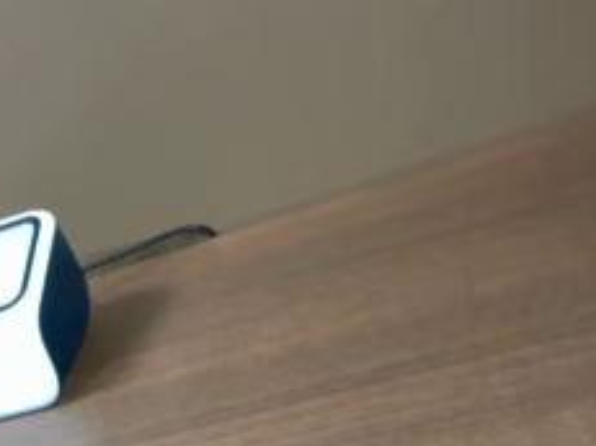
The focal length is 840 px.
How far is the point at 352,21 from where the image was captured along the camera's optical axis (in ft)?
1.889

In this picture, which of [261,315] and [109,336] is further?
[109,336]

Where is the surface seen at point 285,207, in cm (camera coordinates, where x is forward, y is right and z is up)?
(63.7, -1.2, 1.1)

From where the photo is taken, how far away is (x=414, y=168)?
2.051ft

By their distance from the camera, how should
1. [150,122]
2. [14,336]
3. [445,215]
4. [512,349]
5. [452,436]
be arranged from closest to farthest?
[452,436] → [512,349] → [14,336] → [445,215] → [150,122]

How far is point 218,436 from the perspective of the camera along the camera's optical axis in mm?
422

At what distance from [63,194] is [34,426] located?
201 millimetres

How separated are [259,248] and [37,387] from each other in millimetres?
186

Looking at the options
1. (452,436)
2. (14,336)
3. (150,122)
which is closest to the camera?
(452,436)

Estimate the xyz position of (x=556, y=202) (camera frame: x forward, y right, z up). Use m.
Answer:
(0.513, 0.149, 0.012)

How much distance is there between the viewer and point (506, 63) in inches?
23.29

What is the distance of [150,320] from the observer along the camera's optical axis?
559 mm

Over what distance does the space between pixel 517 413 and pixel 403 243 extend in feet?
0.593

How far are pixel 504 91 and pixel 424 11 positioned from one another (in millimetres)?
81

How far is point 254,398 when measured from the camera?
17.37 inches

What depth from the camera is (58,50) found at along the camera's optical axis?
0.577 meters

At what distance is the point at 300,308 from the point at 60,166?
0.754 ft

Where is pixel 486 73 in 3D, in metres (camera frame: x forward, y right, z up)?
(0.595, 0.126, 0.102)

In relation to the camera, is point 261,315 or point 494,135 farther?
point 494,135

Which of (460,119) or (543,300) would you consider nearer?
(543,300)

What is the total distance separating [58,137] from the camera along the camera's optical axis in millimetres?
605

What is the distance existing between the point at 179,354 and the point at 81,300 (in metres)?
0.093

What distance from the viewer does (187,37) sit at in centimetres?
57.6
